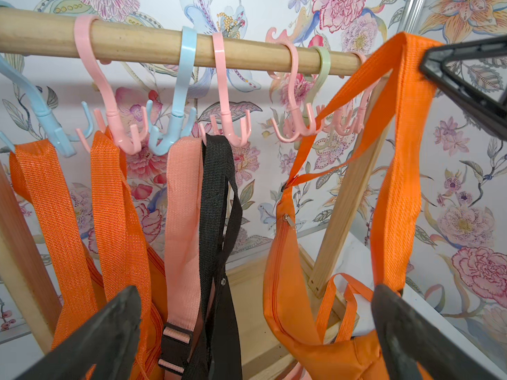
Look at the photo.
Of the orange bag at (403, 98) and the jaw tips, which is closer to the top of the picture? The orange bag at (403, 98) is nearer the top of the picture than the jaw tips.
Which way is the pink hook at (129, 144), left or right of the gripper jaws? It's left for the pink hook at (129, 144).
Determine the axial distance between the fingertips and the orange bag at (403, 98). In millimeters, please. Around 118 millimeters to go.
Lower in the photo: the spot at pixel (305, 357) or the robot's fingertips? The spot at pixel (305, 357) is lower in the photo.
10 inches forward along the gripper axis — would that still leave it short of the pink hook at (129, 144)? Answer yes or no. no
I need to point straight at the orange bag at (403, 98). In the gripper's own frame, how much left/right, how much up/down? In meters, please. It's 0.111 meters to the right and 0.051 meters up.
